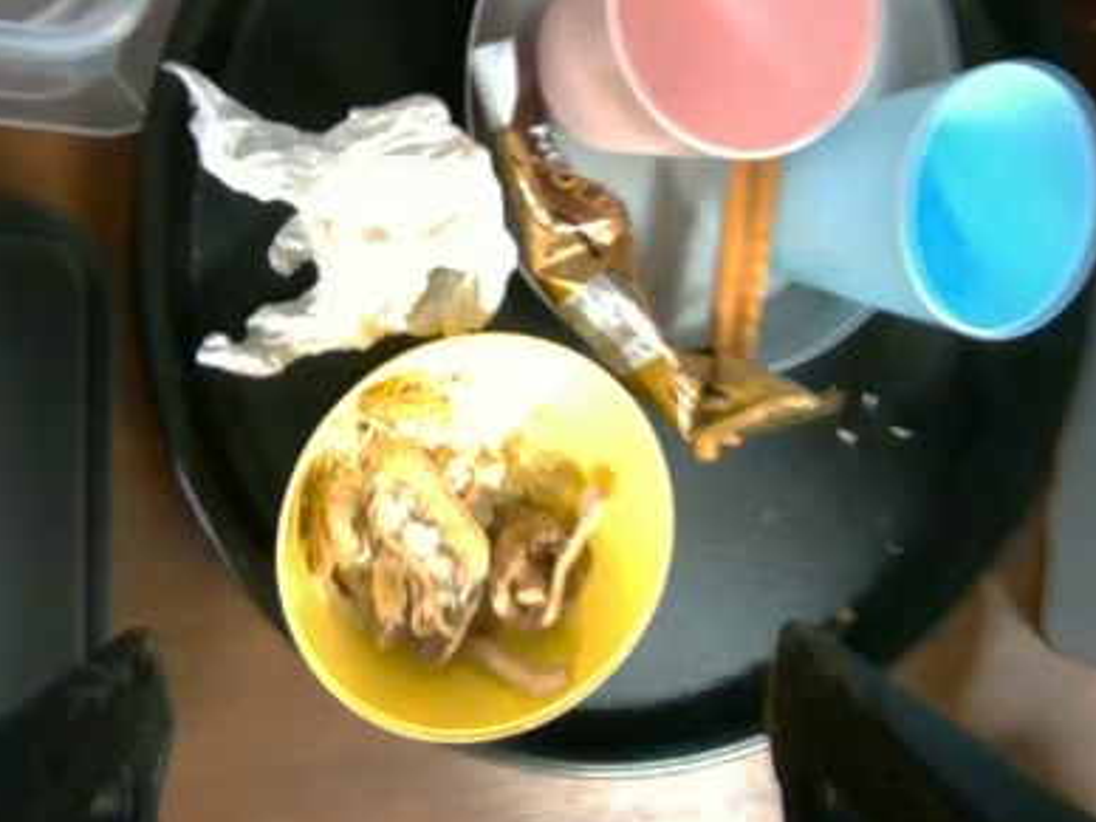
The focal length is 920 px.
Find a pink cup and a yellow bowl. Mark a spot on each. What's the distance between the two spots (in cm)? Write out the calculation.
Pink cup: at (752, 77), depth ≈ 24.0 cm
Yellow bowl: at (439, 704), depth ≈ 27.7 cm
Gap across the image ≈ 19.7 cm
Depth gap = 27.7 − 24.0 = 3.7 cm
Distance = √(gap across the image² + depth gap²) = √(19.7² + 3.7²) = 20.0 cm
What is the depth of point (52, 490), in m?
0.272
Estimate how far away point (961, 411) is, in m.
0.376
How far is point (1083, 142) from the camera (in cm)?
27.0
